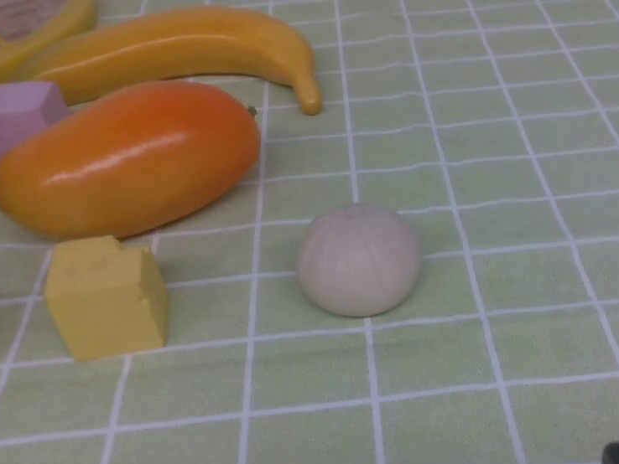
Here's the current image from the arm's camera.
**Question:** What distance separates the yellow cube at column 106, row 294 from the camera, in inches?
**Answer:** around 11.5 inches

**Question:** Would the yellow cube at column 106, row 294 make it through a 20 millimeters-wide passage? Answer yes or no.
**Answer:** no

